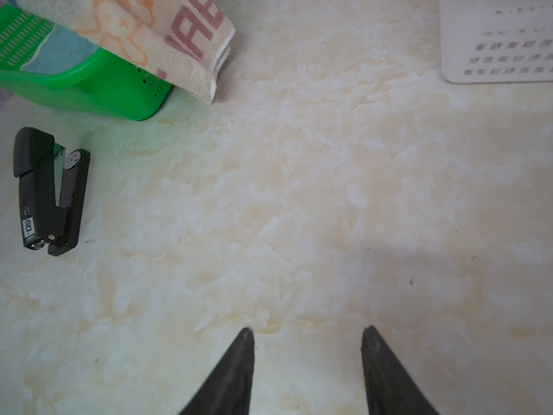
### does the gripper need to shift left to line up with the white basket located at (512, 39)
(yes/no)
No

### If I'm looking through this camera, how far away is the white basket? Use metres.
Roughly 0.177 metres

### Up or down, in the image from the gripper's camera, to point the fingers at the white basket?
Up

